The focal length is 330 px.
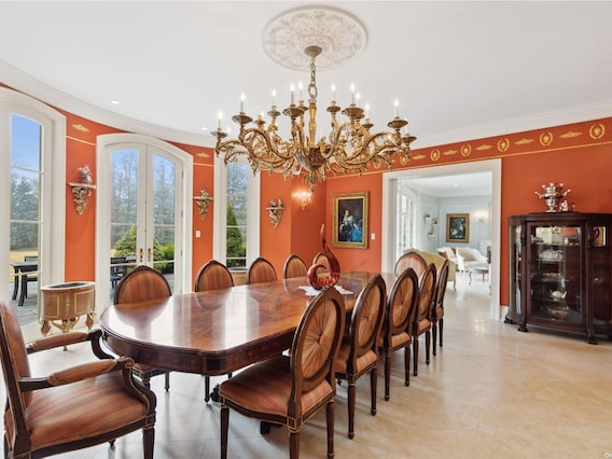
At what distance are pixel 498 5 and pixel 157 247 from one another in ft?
15.5

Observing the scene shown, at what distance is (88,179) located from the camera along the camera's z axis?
12.8 ft

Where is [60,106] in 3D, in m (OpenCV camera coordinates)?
(-2.77, -1.39, 3.66)

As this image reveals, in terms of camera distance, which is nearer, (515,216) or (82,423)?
(82,423)

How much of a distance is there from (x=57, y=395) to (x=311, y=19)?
8.61 ft

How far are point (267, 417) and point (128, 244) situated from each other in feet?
12.4

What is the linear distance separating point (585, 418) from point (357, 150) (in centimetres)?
246

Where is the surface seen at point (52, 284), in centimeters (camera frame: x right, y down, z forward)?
(-277, 60, 353)

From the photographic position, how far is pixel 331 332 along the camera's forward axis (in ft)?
5.74

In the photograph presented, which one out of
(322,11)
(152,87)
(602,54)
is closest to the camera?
(322,11)

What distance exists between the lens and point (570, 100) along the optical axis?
373cm

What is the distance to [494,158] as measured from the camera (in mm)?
4658

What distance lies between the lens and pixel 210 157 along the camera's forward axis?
213 inches

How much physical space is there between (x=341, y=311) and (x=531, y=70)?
290 cm

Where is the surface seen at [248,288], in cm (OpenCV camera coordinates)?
(-54, 55, 306)

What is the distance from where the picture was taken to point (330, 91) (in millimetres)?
3442

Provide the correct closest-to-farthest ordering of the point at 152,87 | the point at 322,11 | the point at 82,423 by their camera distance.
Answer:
the point at 82,423
the point at 322,11
the point at 152,87

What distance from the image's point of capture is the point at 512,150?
452cm

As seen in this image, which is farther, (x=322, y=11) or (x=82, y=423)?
(x=322, y=11)

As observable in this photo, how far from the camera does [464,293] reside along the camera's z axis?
6783mm

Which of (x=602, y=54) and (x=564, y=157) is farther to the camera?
(x=564, y=157)

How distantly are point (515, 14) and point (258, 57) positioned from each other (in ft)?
6.16

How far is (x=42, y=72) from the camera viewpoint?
10.1ft
